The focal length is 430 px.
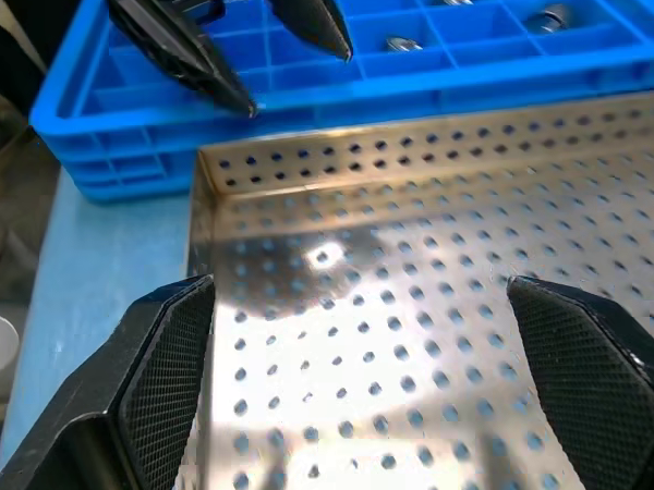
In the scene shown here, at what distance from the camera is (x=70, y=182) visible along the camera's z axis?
0.26 meters

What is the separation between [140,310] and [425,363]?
0.14 metres

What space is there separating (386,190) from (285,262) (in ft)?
0.24

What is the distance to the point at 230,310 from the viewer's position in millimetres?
207

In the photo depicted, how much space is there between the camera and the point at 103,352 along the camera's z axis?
66 mm

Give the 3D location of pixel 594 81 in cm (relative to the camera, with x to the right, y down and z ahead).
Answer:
(14.4, -8.9, 23.4)

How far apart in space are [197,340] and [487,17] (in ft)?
1.04

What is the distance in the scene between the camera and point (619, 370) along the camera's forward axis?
6.6cm

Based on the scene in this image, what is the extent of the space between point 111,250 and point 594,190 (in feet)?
0.90

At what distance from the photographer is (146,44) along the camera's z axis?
0.17 m

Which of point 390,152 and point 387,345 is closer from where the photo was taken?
point 387,345

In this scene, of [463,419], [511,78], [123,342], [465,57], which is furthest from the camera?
[465,57]

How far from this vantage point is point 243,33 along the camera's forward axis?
28.9 centimetres

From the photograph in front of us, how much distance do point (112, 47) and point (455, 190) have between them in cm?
25.1

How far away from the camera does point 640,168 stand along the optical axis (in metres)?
0.25

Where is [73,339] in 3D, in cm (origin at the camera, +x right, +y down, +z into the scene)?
(-12.6, 4.7, 20.6)

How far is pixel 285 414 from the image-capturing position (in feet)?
0.59

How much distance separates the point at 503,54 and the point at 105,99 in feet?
0.84

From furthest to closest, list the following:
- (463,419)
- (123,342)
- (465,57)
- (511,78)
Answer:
(465,57)
(511,78)
(463,419)
(123,342)

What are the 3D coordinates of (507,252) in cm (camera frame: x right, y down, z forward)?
(9.3, 0.4, 22.3)

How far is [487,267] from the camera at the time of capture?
8.59 inches

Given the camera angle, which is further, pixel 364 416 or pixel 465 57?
pixel 465 57

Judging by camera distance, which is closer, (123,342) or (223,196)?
(123,342)
